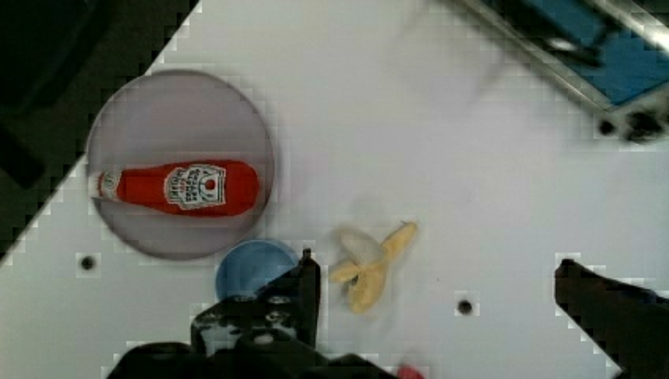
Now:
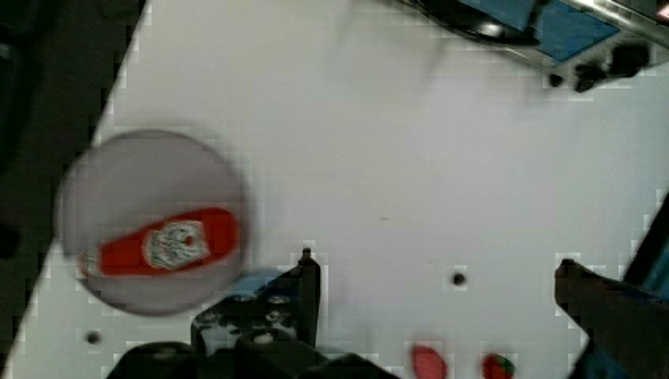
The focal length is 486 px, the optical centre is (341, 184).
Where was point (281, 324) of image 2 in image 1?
on the gripper
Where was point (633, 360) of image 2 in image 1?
on the gripper
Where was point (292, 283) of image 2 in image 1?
on the gripper
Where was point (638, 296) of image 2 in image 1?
on the gripper
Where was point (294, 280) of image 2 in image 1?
on the gripper
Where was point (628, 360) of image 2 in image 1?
on the gripper
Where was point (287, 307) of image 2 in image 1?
on the gripper
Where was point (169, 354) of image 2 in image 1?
on the gripper
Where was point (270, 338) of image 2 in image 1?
on the gripper
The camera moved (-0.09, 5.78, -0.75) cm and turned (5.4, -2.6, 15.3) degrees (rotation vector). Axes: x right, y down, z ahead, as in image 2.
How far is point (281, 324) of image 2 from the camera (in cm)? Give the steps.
In image 1: it moves with the camera, so can't triangulate
Estimated depth ~ 11.1 cm
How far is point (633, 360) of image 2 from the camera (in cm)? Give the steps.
In image 1: it moves with the camera, so can't triangulate
Estimated depth ~ 12.3 cm
